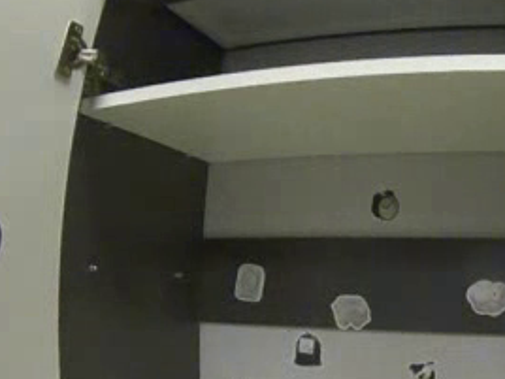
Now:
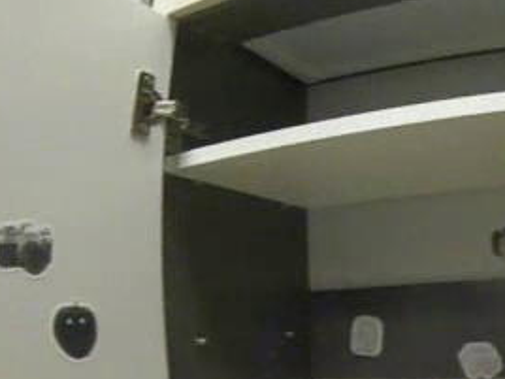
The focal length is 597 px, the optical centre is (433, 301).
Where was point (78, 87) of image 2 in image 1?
[16, 30]
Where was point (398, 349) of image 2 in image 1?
[277, 297]
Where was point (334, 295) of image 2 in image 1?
[224, 242]
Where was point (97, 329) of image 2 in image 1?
[1, 240]
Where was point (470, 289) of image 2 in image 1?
[346, 245]
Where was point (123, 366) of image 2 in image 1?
[20, 278]
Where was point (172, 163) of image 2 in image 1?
[88, 104]
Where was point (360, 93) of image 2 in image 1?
[273, 59]
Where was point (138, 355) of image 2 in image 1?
[35, 270]
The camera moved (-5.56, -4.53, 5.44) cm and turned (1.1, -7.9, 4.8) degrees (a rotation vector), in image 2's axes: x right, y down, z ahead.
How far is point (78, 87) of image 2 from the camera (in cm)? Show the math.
Match in image 1: (16, 30)
Lens distortion: too large to triangulate
Estimated depth ≈ 40.7 cm
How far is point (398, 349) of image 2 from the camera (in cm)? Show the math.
Match in image 1: (277, 297)
Lens distortion: too large to triangulate
Estimated depth ≈ 76.4 cm
